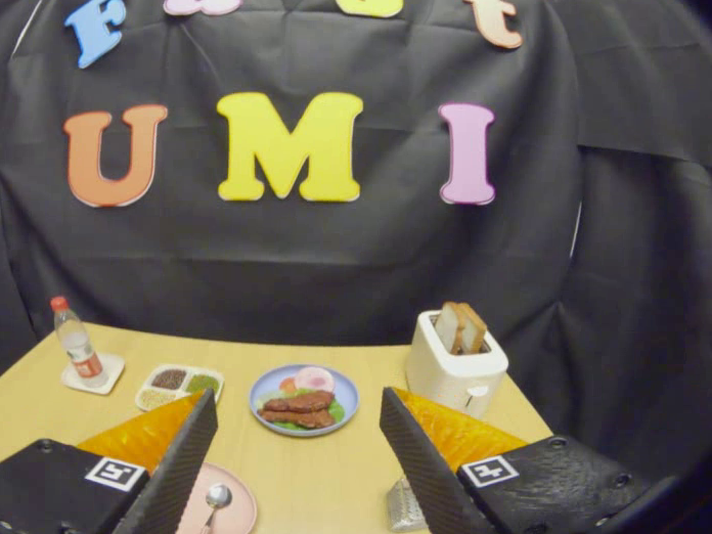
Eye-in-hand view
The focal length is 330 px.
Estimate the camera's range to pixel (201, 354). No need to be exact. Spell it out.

sixty-seven centimetres

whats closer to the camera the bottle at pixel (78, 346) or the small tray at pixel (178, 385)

the bottle

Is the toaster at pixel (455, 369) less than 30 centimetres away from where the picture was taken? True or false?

false

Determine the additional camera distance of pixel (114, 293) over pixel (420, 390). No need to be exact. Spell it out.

seventeen centimetres

